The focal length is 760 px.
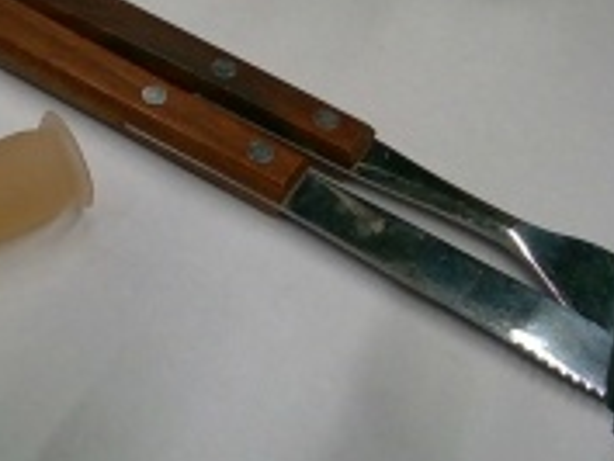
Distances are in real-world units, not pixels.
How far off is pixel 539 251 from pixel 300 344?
56 millimetres

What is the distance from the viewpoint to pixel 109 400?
0.132 metres

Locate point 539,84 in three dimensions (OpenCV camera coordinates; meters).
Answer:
(0.060, -0.039, 0.211)

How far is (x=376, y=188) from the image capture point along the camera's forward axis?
172 mm

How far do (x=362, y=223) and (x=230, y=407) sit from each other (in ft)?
0.158

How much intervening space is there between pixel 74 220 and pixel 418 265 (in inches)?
2.79

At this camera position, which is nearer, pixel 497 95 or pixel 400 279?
pixel 400 279

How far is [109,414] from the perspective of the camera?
0.427 feet

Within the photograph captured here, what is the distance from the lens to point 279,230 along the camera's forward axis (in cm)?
16.2

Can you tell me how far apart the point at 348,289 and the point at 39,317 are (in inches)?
2.44

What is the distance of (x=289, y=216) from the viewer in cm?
15.9

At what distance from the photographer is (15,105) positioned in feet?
0.548

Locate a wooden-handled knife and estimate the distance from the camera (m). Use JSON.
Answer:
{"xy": [137, 98], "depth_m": 0.163}

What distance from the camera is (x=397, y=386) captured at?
0.482ft

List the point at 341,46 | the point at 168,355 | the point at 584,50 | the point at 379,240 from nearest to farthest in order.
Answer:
the point at 168,355, the point at 379,240, the point at 341,46, the point at 584,50

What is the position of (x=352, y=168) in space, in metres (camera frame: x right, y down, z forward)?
(0.009, -0.014, 0.169)

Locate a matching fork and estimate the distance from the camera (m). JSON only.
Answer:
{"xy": [206, 60], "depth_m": 0.174}

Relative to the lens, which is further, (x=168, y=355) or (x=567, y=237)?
(x=567, y=237)

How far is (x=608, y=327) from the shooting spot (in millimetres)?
160
